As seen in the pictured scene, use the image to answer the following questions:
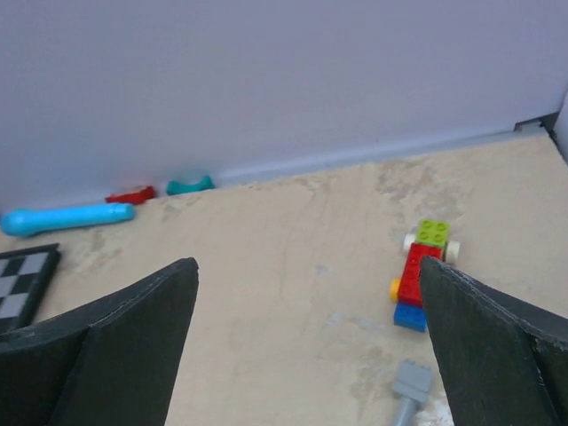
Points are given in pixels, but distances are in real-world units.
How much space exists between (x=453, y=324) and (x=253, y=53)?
0.466 metres

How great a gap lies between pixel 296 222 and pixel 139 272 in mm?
240

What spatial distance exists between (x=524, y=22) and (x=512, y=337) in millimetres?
516

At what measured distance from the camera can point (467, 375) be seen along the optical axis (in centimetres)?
9.9

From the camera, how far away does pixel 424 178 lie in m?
0.538

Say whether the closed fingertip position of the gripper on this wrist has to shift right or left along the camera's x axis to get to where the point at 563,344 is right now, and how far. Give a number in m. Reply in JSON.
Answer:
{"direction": "right", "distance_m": 0.041}

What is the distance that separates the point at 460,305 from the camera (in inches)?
4.09

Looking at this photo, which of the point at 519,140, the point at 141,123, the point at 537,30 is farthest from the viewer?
the point at 141,123

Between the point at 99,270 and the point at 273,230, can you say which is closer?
the point at 273,230

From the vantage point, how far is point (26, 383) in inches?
2.46

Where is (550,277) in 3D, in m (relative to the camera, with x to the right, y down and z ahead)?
(0.294, 0.071, 0.401)

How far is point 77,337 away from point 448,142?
1.949 ft

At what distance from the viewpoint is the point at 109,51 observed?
0.508m

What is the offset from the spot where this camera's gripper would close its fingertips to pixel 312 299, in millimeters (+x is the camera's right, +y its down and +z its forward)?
(28, 77, 320)

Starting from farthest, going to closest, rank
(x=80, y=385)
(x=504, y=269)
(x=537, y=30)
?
(x=537, y=30), (x=504, y=269), (x=80, y=385)

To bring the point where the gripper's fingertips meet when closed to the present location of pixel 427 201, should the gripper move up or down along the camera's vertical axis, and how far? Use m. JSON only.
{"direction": "up", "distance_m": 0.043}

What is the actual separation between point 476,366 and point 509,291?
14.69 inches

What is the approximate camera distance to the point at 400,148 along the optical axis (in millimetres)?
593

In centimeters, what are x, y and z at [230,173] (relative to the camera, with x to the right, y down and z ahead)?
(-9.0, -6.7, 66.6)

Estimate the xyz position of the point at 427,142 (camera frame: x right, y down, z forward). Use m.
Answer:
(0.223, -0.110, 0.586)

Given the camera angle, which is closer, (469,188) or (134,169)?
(469,188)

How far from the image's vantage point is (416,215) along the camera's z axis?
503mm

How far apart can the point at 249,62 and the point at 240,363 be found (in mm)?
375

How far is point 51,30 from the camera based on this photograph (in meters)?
0.491

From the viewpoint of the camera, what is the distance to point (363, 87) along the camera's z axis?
0.529 meters

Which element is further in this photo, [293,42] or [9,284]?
[9,284]

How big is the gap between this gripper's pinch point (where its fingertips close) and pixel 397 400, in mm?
292
